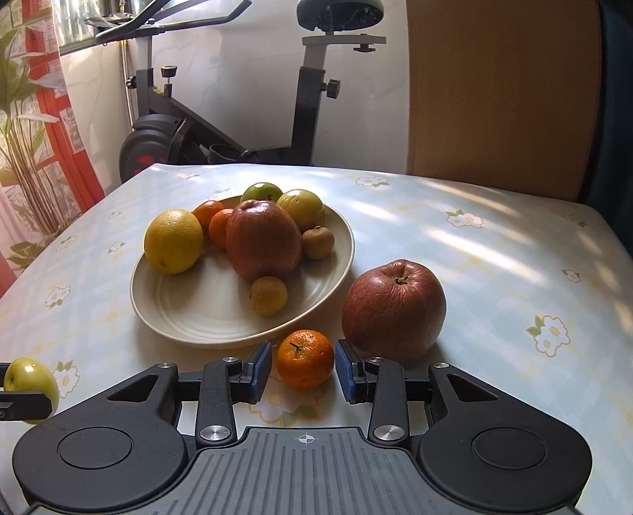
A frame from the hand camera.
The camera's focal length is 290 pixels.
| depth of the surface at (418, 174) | 42.0 cm |
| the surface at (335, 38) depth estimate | 53.4 cm |
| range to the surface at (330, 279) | 23.1 cm |
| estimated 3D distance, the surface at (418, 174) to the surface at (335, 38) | 43.7 cm |
